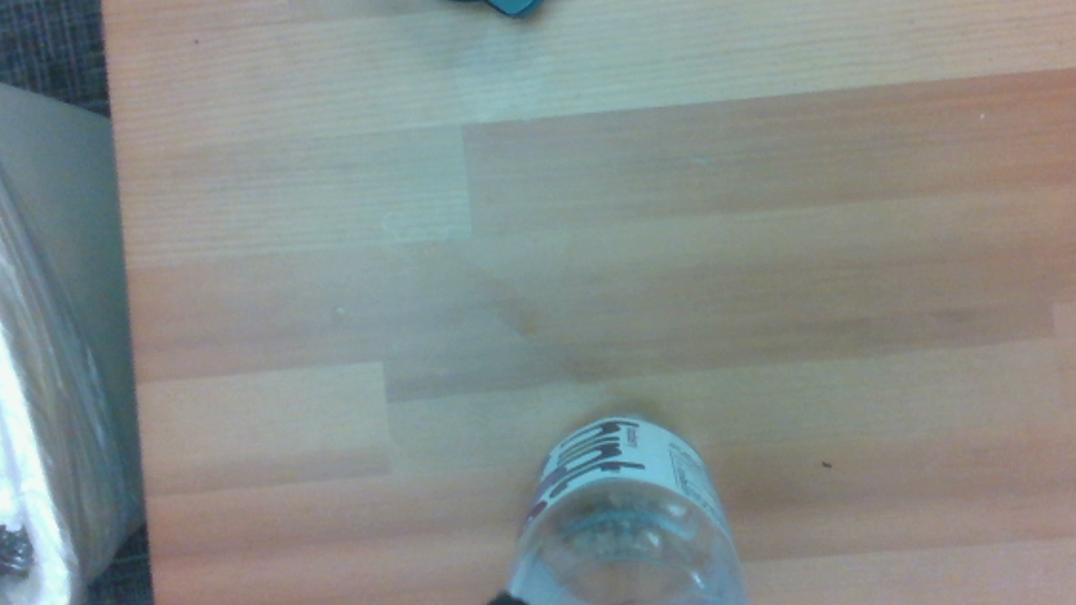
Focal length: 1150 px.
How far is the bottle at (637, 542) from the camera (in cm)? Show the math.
True span ~ 5.7 cm
Edge pixels: (519, 542), (733, 542)
Span in the image = 733 - 519 = 214 px
Depth = focal length * true span / span in the image = 1150 * 5.7 / 214 = 30.6 cm
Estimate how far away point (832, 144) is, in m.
0.432
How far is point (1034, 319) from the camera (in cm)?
43.0
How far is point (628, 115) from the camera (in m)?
0.433
